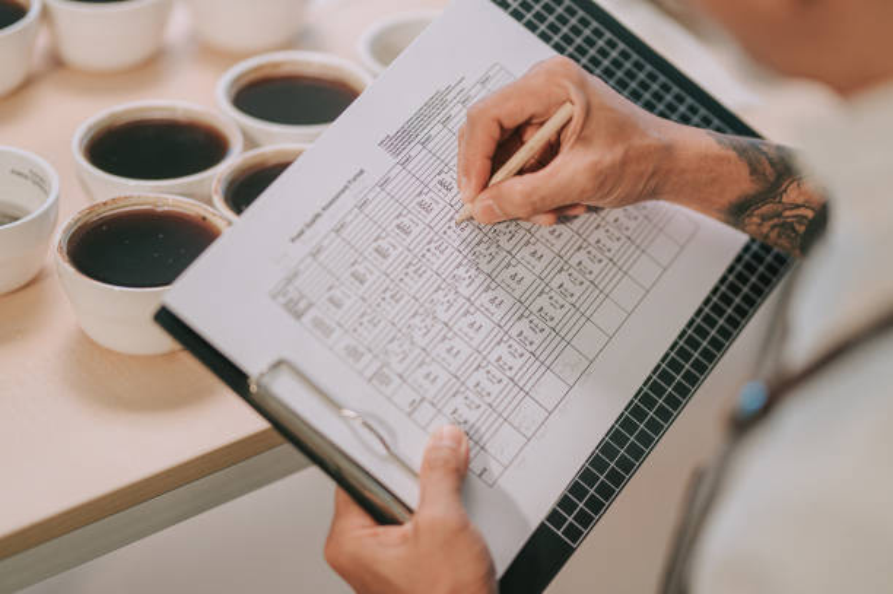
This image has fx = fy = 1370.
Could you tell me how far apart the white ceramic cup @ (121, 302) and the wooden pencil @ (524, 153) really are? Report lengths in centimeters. Roughly 22.6 cm
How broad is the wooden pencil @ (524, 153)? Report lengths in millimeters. Roughly 7 mm
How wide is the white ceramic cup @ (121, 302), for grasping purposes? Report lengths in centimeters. Roughly 8.2 cm
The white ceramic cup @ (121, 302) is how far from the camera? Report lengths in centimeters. Roughly 71.4 cm
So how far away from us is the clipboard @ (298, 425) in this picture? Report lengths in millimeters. Roughly 663 mm
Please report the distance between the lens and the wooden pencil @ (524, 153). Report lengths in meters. Roughly 0.729 m
